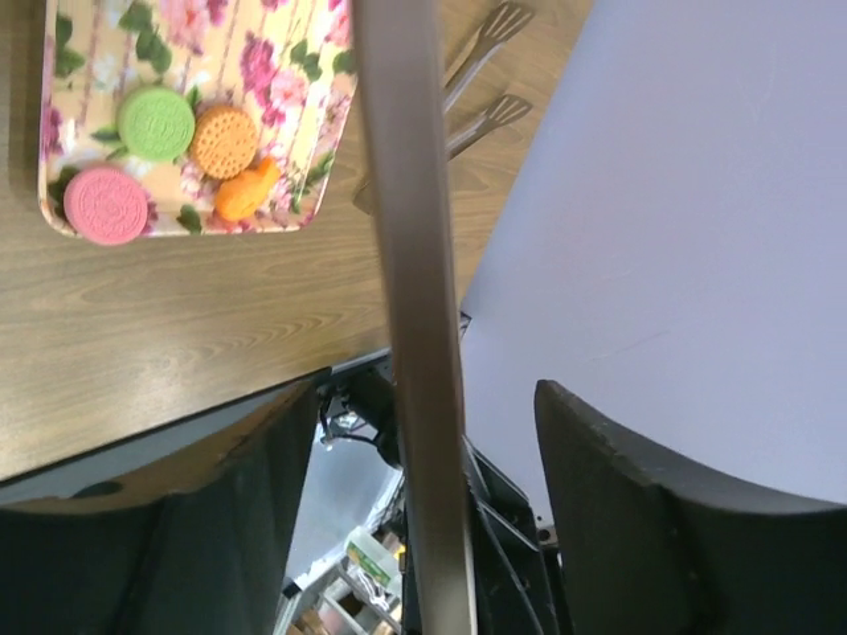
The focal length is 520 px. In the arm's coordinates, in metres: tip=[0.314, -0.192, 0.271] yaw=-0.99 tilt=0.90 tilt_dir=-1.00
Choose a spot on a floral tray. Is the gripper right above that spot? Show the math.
Floral tray: pixel (274, 58)
Going straight down, the gripper lands at: (8, 106)
Gap right in the image ≈ 0.157 m
Gap up in the image ≈ -0.031 m, after correcting for the viewing angle (in raw pixels, the point is above the landing spot)
Image right, in the arm's axes = (cos(yaw), sin(yaw)) = (cos(-0.99), sin(-0.99)) = (0.549, -0.836)
Image up, in the arm's axes = (-sin(yaw), cos(yaw)) = (0.836, 0.549)
Move = gap right * image right + gap up * image up = 0.157 * (0.549, -0.836) + (-0.031) * (0.836, 0.549) = (0.060, -0.148) m
Goal = tip + move = (0.314, -0.192) + (0.060, -0.148) = (0.374, -0.340) m
Distance to move = sqrt(0.060^2 + (-0.148)^2) = 0.160 m
Lined up (within 0.02 m)? 0.160 >= 0.02, so no
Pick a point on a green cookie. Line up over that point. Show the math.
Green cookie: pixel (154, 118)
Going straight down, the gripper lands at: (8, 106)
Gap right in the image ≈ 0.060 m
Gap up in the image ≈ -0.030 m
Image right, in the arm's axes = (cos(yaw), sin(yaw)) = (cos(-0.99), sin(-0.99)) = (0.549, -0.836)
Image up, in the arm's axes = (-sin(yaw), cos(yaw)) = (0.836, 0.549)
Move = gap right * image right + gap up * image up = 0.060 * (0.549, -0.836) + (-0.030) * (0.836, 0.549) = (0.008, -0.067) m
Goal = tip + move = (0.314, -0.192) + (0.008, -0.067) = (0.322, -0.259) m
Distance to move = sqrt(0.008^2 + (-0.067)^2) = 0.067 m
Lined up before moving (within 0.02 m)? 0.067 >= 0.02, so no
